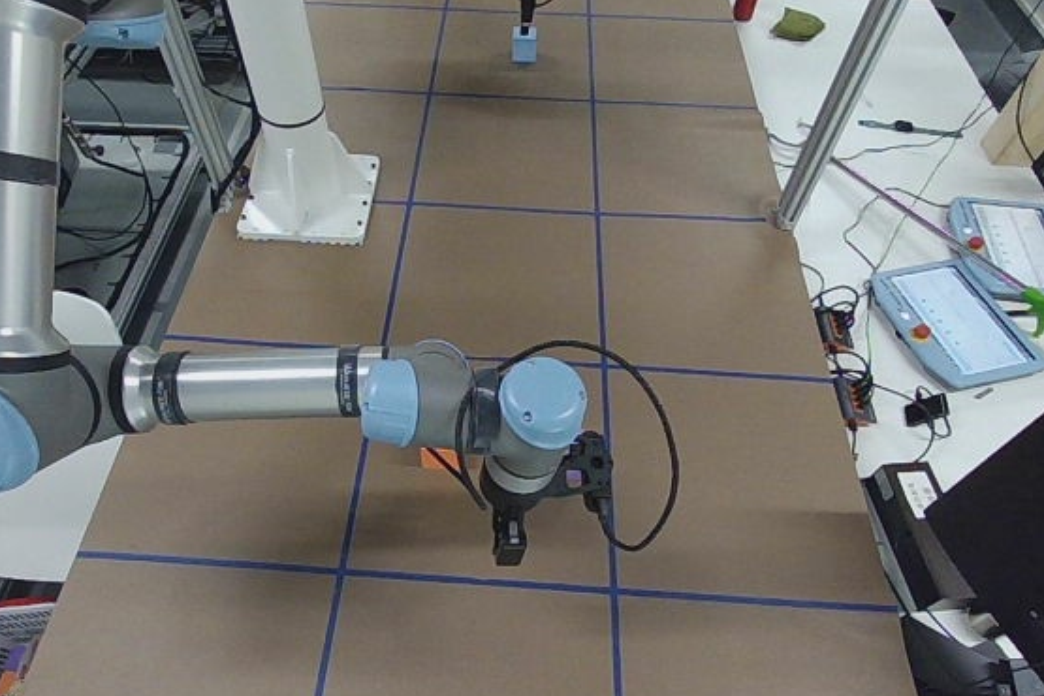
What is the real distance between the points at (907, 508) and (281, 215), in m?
1.263
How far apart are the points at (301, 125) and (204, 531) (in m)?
0.734
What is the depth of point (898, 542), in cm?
111.3
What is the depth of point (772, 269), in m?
1.365
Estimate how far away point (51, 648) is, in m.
0.957
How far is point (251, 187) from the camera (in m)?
1.460
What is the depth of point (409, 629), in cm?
97.3
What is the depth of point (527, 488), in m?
0.684
